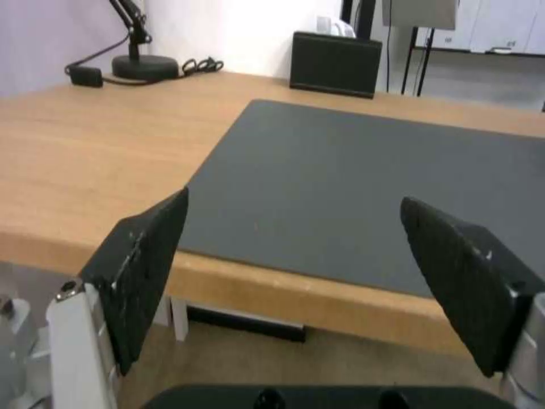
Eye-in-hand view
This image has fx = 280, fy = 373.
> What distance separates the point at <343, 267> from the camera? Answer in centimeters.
20.9 cm
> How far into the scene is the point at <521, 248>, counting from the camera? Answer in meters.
0.241 m
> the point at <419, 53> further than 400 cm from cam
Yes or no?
no
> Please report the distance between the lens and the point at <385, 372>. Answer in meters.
1.043 m
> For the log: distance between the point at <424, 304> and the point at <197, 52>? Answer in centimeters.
79.8 cm
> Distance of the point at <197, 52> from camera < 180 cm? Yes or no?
yes
